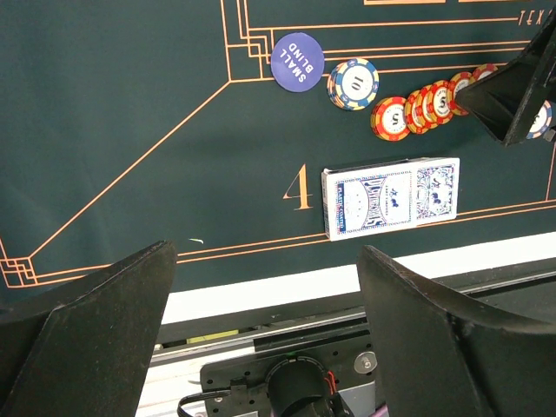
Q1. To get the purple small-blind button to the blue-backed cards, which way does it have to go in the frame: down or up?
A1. down

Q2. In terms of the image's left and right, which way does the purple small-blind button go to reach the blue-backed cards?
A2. right

